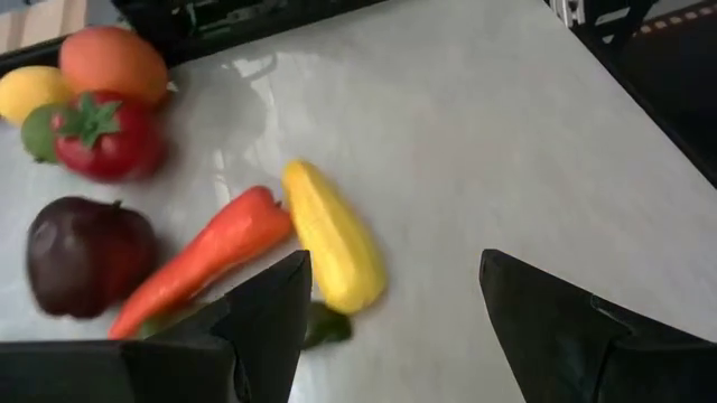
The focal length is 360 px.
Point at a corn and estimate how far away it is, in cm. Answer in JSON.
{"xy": [347, 264], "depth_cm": 21.4}
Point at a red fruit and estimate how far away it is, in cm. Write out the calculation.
Position in the image: (110, 144)
Opposite edges: (109, 92), (109, 180)
Size in the image = 180 - 92 = 88 px
Real size ≈ 6.4 cm
Depth = focal length × real size / size in the image = 360 × 6.4 / 88 = 26.2 cm
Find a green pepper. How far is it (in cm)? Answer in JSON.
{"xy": [327, 324], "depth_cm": 21.8}
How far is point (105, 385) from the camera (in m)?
0.036
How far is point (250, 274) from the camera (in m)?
0.254
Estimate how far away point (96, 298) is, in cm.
22.1
